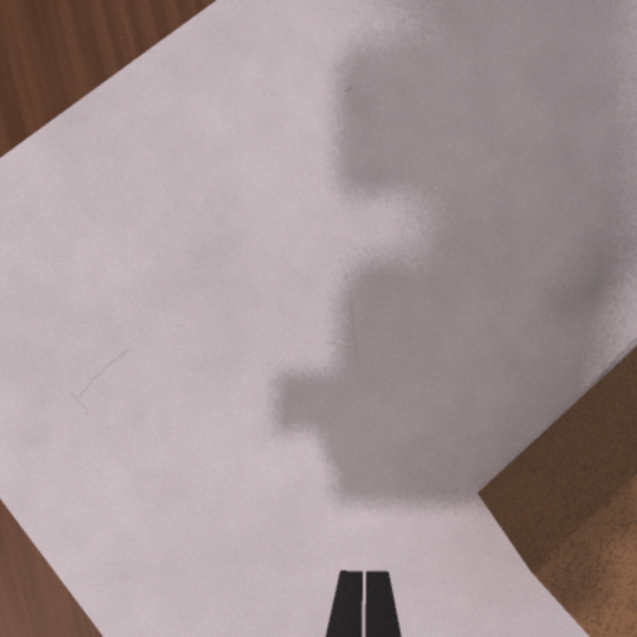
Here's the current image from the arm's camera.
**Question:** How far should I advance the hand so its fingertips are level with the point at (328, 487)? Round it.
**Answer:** 8 centimetres ahead.

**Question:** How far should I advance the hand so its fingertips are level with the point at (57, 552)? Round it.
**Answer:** 7 centimetres ahead.

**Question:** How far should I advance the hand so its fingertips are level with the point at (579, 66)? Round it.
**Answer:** 9 centimetres ahead.

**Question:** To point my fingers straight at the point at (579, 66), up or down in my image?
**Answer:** Up, as the camera sees it.

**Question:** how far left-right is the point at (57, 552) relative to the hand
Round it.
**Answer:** It comes to 11 centimetres left.

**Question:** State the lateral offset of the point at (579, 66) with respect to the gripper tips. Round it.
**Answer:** Close to 8 centimetres right.

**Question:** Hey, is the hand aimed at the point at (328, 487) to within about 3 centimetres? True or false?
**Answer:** True

